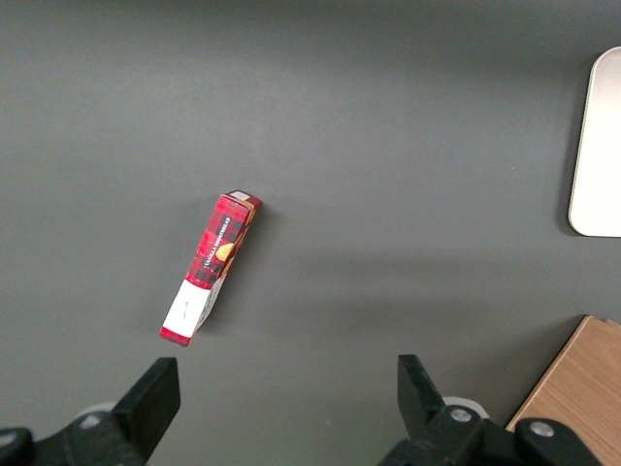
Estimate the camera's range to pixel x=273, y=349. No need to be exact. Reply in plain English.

The depth is 60cm.

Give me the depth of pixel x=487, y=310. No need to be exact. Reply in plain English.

It's roughly 59cm from the lens.

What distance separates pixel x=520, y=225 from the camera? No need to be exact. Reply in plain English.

About 56cm.

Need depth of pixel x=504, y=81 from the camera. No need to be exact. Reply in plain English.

It's roughly 52cm from the lens.

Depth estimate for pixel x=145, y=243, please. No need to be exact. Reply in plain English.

It's 56cm away.

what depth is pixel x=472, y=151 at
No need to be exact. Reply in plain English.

The camera is 54cm from pixel x=472, y=151.

